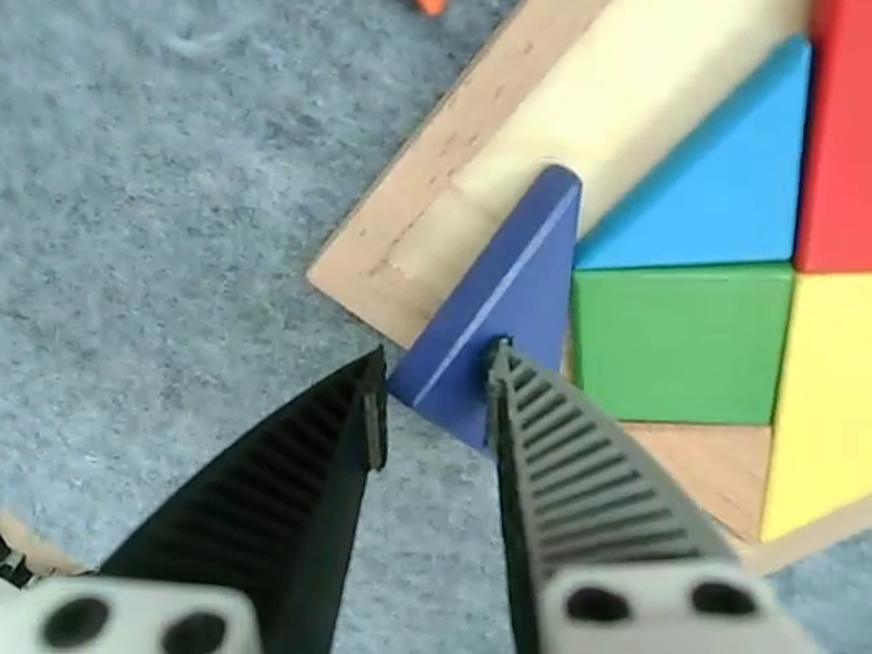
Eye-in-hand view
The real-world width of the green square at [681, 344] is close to 4 cm.
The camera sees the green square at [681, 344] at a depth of 13 cm.
